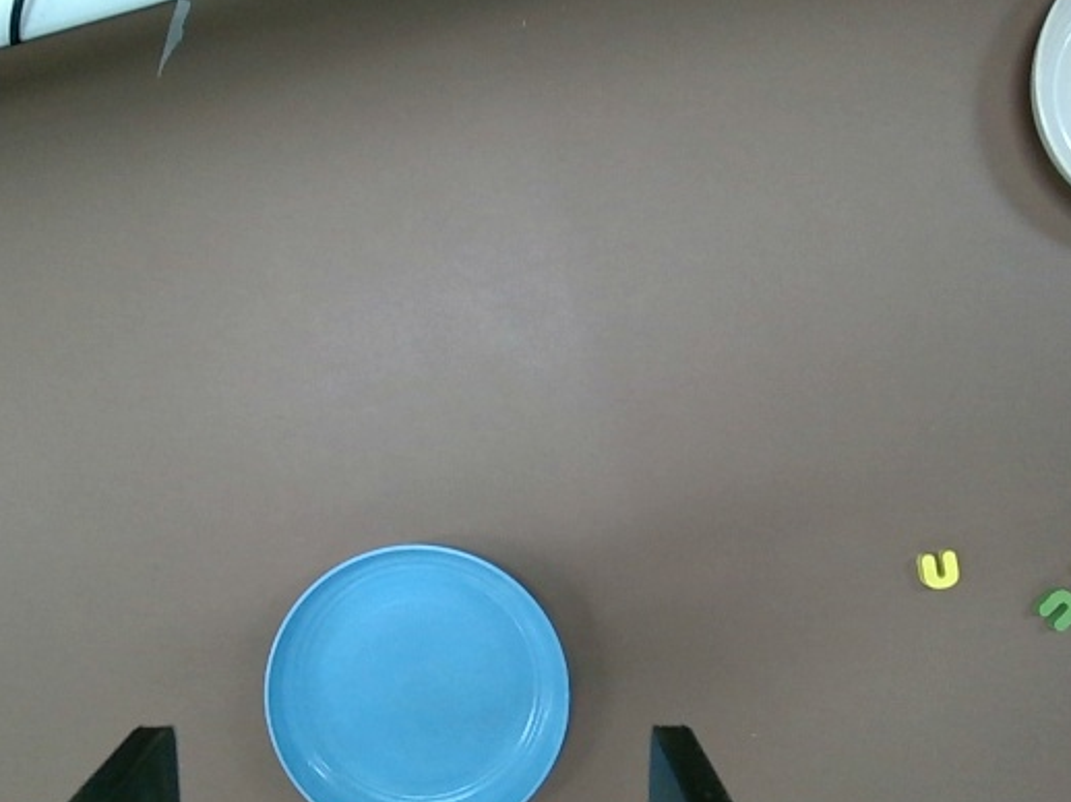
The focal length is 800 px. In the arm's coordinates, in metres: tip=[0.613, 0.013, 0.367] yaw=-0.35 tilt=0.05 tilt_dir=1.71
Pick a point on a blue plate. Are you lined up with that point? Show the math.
Blue plate: at (416, 693)
Where the gripper would land: (467, 507)
Offset right in the picture ≈ -0.036 m
Offset up in the picture ≈ -0.124 m
Picture right, in the arm's axes = (cos(yaw), sin(yaw)) = (cos(-0.35), sin(-0.35)) = (0.939, -0.343)
Picture up, in the arm's axes = (-sin(yaw), cos(yaw)) = (0.343, 0.939)
Move = offset right · picture right + offset up · picture up = -0.036 · (0.939, -0.343) + (-0.124) · (0.343, 0.939) = (-0.076, -0.104) m
Target = tip + move = (0.613, 0.013) + (-0.076, -0.104) = (0.537, -0.091) m
Distance to move = √((-0.076)² + (-0.104)²) = 0.129 m
Lined up (within 0.02 m)? 0.129 ≥ 0.02, so no
